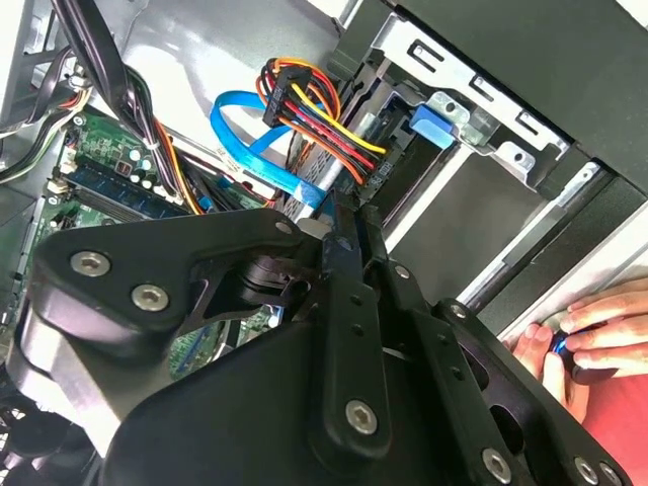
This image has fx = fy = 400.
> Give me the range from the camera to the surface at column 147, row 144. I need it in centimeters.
Approx. 23.6 centimeters
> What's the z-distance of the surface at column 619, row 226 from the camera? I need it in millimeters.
Approx. 159 millimeters
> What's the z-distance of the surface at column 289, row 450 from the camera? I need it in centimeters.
Approx. 6.3 centimeters
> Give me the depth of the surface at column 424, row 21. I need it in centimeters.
Approx. 12.0 centimeters
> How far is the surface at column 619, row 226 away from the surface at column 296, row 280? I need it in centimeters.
Approx. 13.5 centimeters
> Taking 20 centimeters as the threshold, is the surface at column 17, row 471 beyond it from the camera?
Yes
